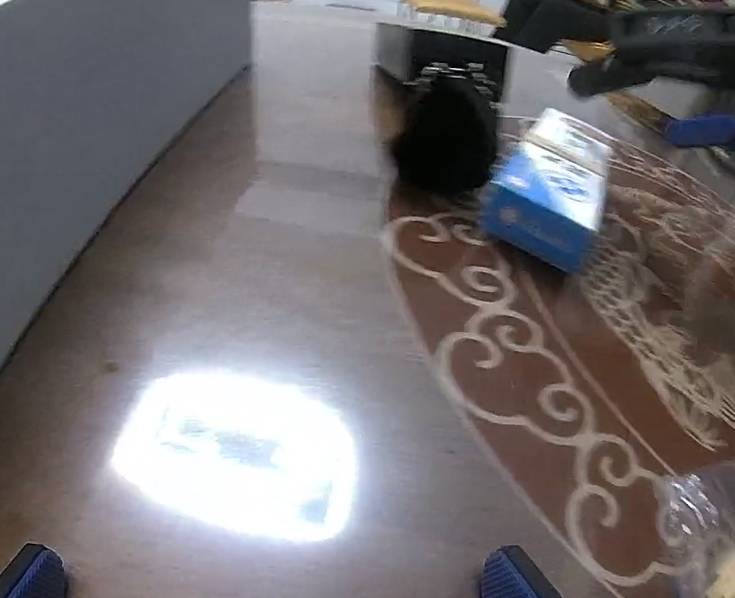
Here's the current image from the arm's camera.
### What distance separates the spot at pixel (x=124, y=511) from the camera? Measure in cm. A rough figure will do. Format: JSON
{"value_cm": 11}

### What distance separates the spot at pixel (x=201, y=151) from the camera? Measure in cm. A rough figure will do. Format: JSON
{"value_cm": 22}

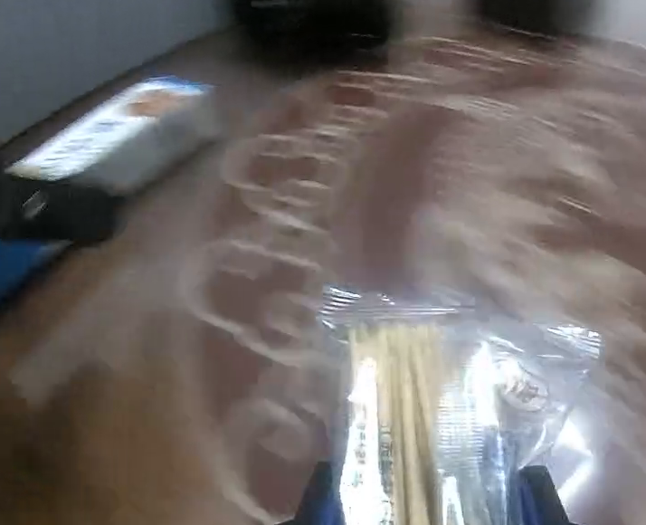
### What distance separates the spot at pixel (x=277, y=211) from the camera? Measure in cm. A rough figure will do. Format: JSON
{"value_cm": 20}

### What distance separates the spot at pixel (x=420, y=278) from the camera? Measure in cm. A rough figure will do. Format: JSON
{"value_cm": 17}

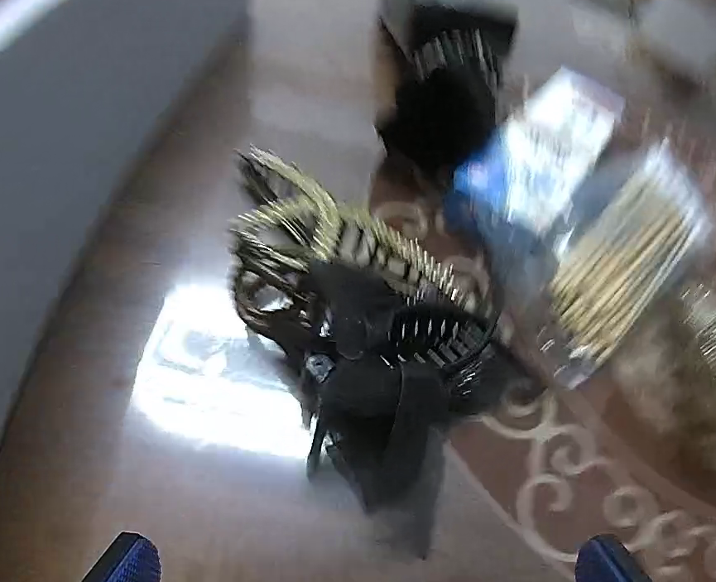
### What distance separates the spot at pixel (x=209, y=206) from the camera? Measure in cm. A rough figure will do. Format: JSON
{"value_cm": 20}

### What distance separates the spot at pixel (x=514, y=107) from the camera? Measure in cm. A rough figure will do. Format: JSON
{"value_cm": 27}

